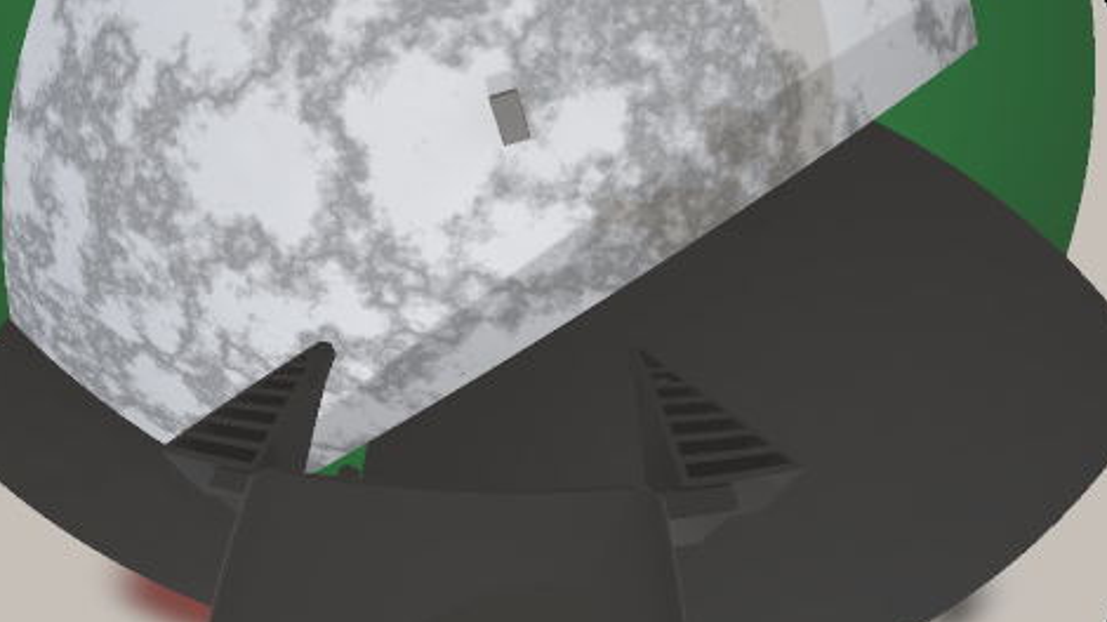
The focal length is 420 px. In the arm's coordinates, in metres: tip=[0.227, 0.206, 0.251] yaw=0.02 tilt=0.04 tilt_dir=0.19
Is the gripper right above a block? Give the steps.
Block: at (509, 116)
Where the gripper would land: (488, 113)
Offset right in the picture ≈ 0.018 m
Offset up in the picture ≈ 0.000 m
Picture right, in the arm's axes = (cos(yaw), sin(yaw)) = (cos(0.02), sin(0.02)) = (1.000, 0.020)
Picture up, in the arm's axes = (-sin(yaw), cos(yaw)) = (-0.020, 1.000)
Move = offset right * picture right + offset up * picture up = 0.018 * (1.000, 0.020) + 0.000 * (-0.020, 1.000) = (0.018, 0.000) m
New position = tip + move = (0.227, 0.206) + (0.018, 0.000) = (0.245, 0.206) m
Length of the move = sqrt(0.018^2 + 0.000^2) = 0.018 m
Lined up (within 0.02 m)? 0.018 < 0.02, so yes
